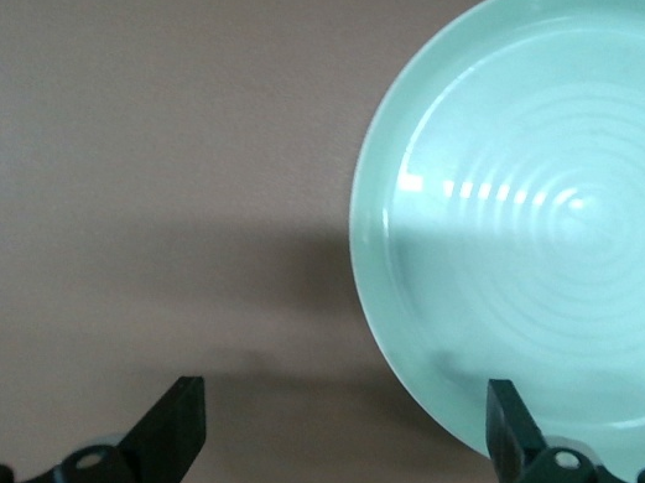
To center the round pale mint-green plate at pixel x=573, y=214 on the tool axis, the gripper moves 86 millimeters to the right and 58 millimeters up.
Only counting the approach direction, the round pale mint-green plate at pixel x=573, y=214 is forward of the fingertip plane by 27 millimeters.
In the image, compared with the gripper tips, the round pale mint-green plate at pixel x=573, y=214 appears higher.
